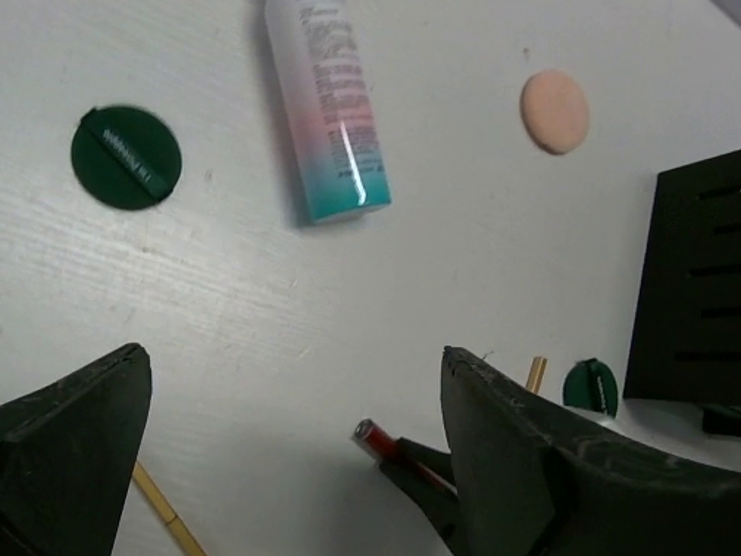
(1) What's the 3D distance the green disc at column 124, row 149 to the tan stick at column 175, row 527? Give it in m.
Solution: 0.184 metres
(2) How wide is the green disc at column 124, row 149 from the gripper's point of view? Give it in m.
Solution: 0.052 metres
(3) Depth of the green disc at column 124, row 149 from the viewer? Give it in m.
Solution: 0.276 metres
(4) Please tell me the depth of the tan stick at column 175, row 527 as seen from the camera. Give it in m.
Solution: 0.278 metres
